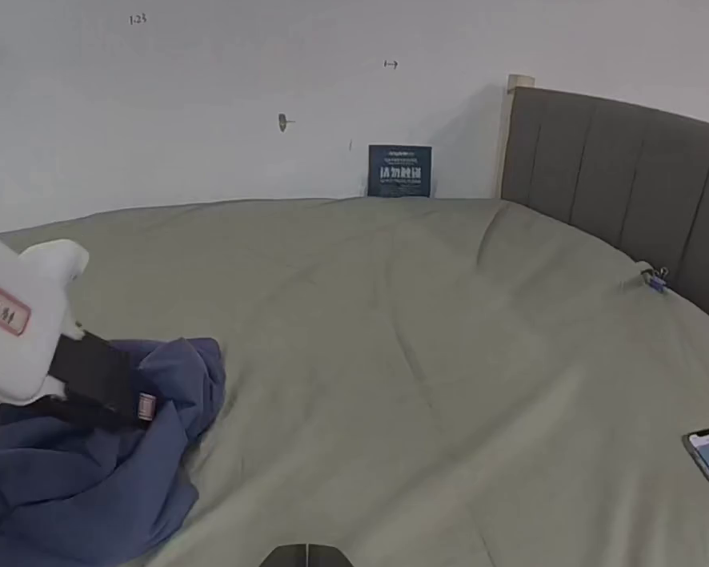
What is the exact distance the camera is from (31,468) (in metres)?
0.242

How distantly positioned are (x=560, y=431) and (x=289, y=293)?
0.367 meters

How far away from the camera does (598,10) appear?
1135mm

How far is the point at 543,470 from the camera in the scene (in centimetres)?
33.8

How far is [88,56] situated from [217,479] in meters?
1.054

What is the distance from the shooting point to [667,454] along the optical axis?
34.7 cm

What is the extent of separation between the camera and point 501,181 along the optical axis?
121.3 cm

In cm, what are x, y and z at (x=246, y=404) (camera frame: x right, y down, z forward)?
(-9.6, 10.8, 38.9)

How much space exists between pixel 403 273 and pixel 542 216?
46.7 centimetres

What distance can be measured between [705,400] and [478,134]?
97.4cm

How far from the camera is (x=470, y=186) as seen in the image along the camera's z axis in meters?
1.281

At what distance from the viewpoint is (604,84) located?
4.068 ft

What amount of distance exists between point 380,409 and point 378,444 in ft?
0.144

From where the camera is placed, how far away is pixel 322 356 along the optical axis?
1.522 ft

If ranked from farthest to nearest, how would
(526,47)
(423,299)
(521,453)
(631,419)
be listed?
1. (526,47)
2. (423,299)
3. (631,419)
4. (521,453)

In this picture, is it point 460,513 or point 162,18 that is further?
point 162,18

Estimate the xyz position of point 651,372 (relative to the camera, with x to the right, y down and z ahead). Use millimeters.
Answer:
(350, 90, 456)

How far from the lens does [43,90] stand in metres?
0.885

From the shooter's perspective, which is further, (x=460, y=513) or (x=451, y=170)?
(x=451, y=170)

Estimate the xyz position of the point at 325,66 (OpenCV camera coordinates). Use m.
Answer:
(-0.062, -0.540, 1.060)

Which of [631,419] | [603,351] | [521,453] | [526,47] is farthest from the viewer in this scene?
[526,47]

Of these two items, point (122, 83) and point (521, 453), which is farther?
point (122, 83)

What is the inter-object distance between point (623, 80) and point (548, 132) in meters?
0.605
